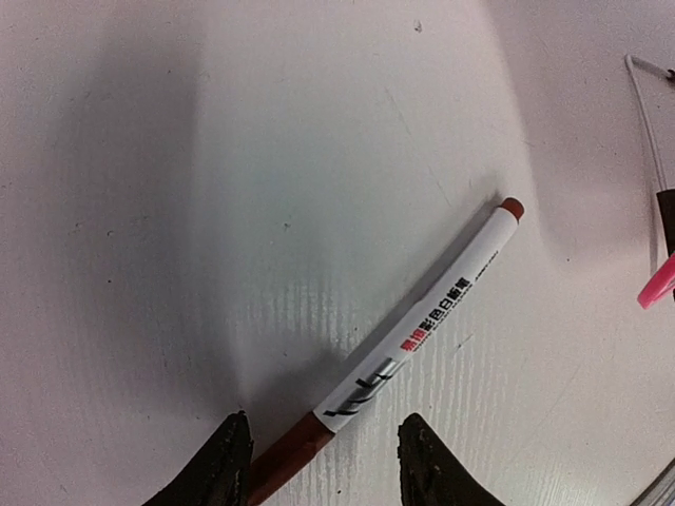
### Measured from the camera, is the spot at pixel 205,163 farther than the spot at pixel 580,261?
Nope

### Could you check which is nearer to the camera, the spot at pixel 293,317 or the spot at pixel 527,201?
The spot at pixel 293,317

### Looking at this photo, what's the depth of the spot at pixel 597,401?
15.1 centimeters

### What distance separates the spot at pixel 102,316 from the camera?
8.9 centimeters

